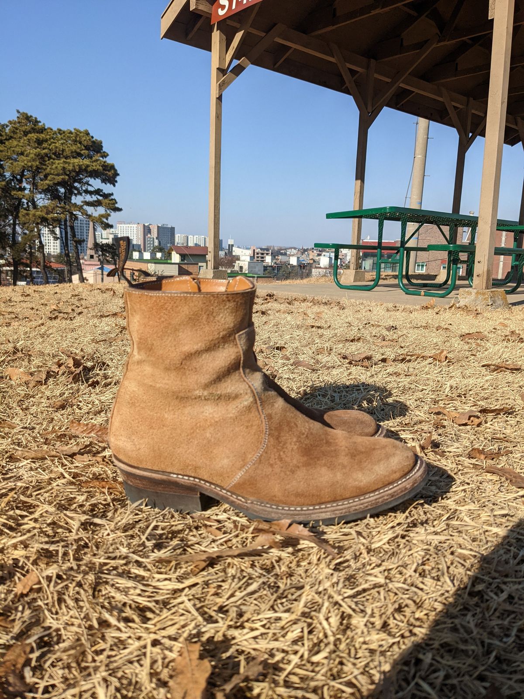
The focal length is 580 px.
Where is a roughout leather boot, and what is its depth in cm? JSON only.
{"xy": [232, 419], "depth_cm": 53.3}
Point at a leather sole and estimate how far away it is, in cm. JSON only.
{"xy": [258, 508], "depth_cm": 52.3}
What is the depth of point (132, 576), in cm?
47.1
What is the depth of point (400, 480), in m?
0.541
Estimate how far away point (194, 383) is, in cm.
53.2
